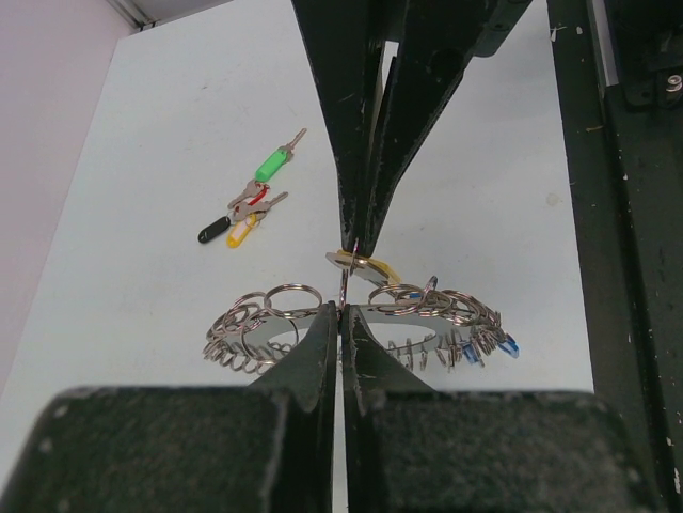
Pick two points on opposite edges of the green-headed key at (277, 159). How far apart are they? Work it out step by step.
Physical span ≈ 7.5 cm
Endpoints: (256, 179), (301, 138)
Span in the image = √((301 − 256)² + (179 − 138)²) = 61 px
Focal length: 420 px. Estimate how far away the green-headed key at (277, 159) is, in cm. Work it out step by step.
Depth = focal length × physical span / span in the image = 420 × 7.5 / 61 = 51.6 cm
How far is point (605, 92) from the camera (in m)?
0.393
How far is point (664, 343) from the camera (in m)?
0.308
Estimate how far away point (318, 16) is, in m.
0.101
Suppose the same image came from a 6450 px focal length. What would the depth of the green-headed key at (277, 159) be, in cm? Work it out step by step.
Depth = focal length × physical span / span in the image = 6450 × 7.5 / 61 = 793.0 cm
